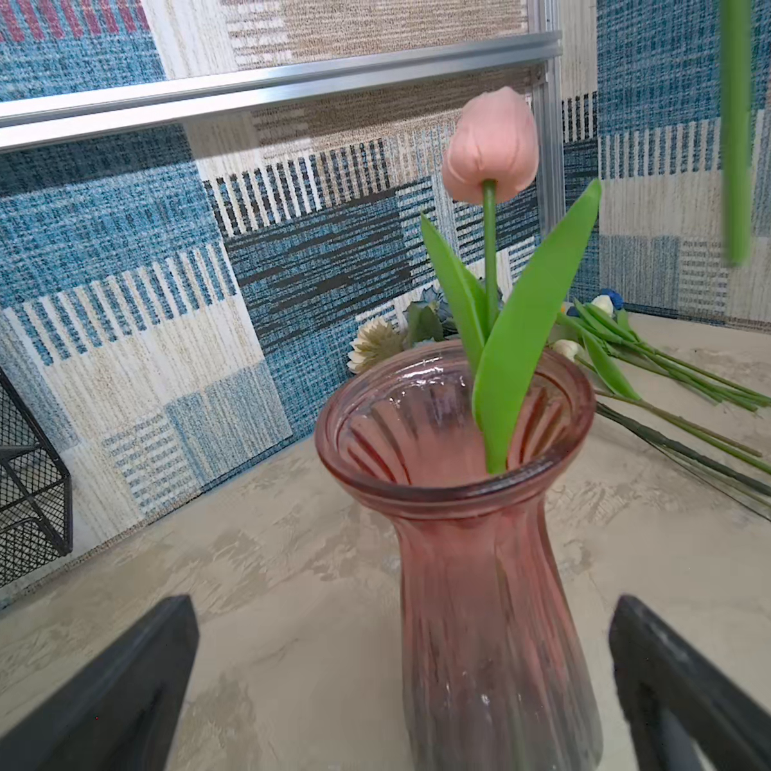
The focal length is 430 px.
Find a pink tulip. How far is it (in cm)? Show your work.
Location: (490, 143)
Edge pixels: (447, 148), (538, 142)
Size in the image = √((538 − 447)² + (148 − 142)²) = 91 px
Real size ≈ 3.4 cm
Distance from the camera = focal length × real size ÷ size in the image = 430 × 3.4 ÷ 91 = 16.1 cm
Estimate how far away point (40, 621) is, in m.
0.392
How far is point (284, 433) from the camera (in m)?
0.584
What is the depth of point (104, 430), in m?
0.457
